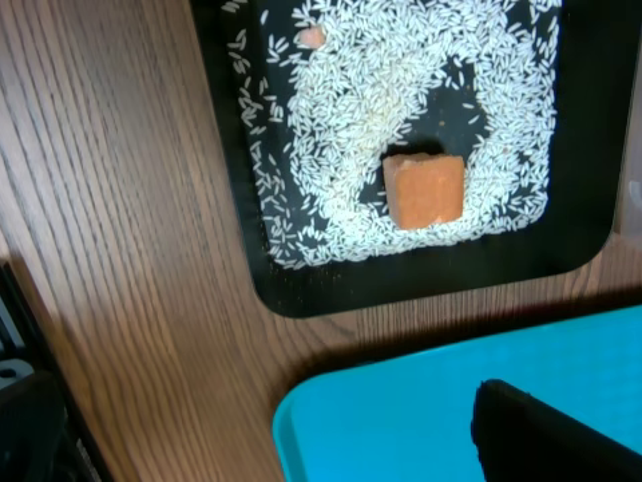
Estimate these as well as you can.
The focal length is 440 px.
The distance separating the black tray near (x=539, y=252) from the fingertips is 9.3 inches.
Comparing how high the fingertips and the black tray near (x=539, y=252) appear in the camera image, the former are lower.
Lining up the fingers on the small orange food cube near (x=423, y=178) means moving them 3.1 inches to the right and 0.1 inches up.
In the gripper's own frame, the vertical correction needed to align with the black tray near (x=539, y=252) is 1.9 inches down.
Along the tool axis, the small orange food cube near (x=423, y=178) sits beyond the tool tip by 5.6 inches.
